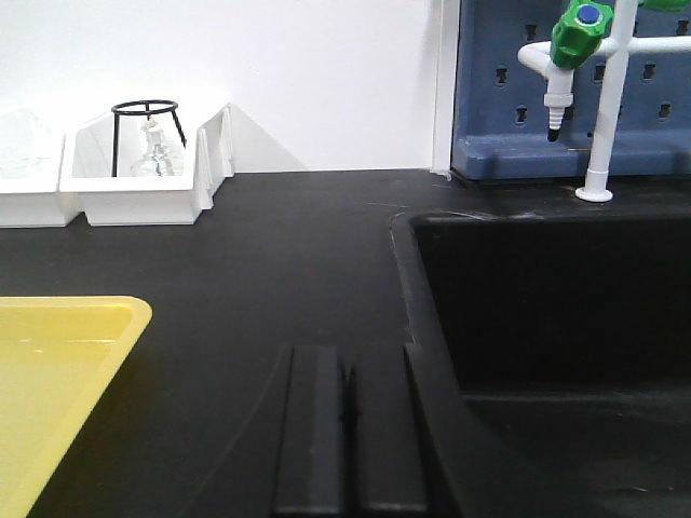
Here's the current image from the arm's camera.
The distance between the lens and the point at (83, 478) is 12.6 in.
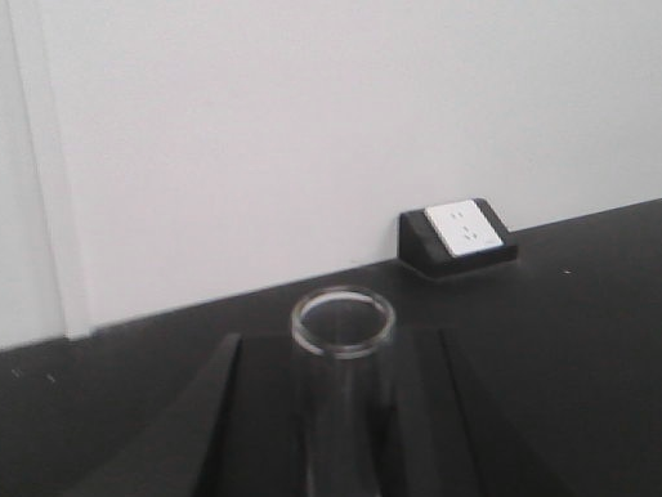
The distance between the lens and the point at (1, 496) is 19.9 in.
